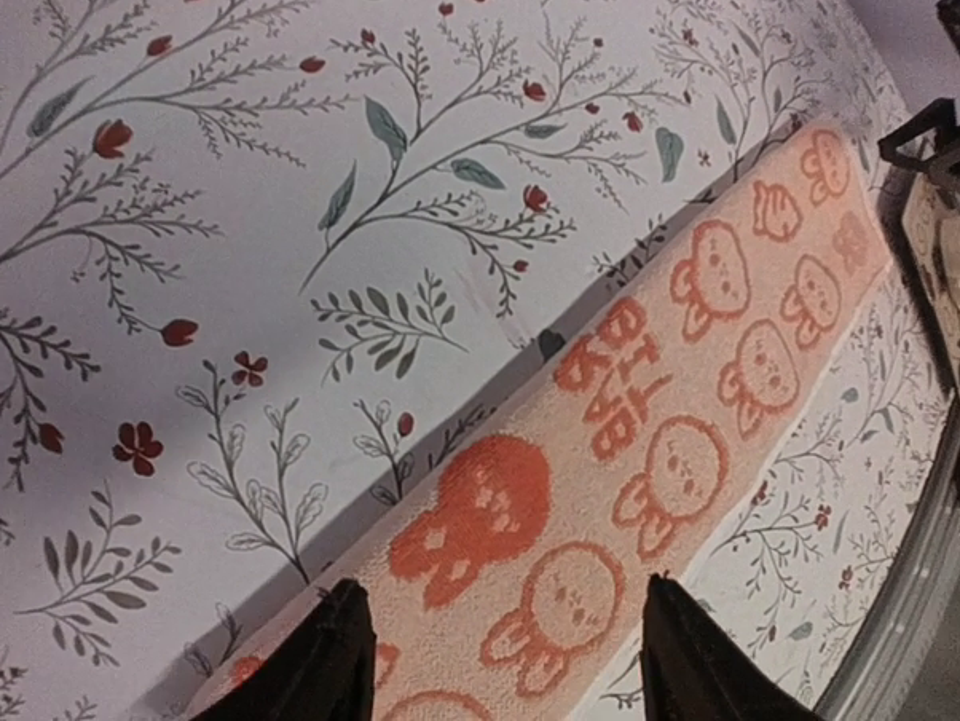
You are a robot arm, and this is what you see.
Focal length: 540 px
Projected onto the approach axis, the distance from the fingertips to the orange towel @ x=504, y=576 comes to 2.6 in.
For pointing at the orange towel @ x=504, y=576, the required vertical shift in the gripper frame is down.
